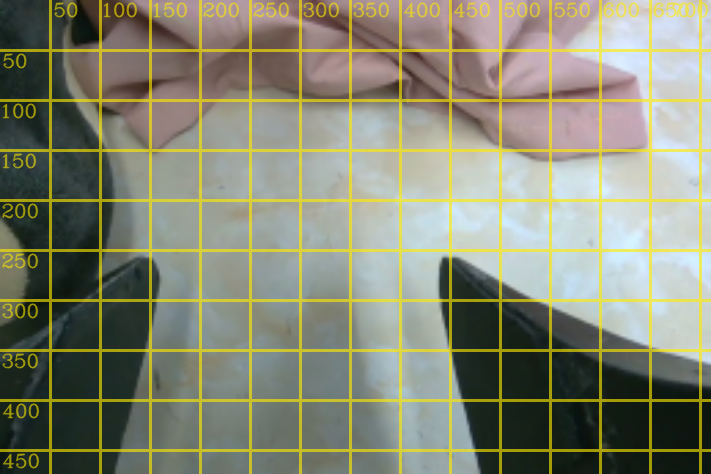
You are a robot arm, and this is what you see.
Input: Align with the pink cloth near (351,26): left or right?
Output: Right.
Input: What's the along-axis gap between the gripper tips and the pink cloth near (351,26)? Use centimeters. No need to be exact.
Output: 12cm.
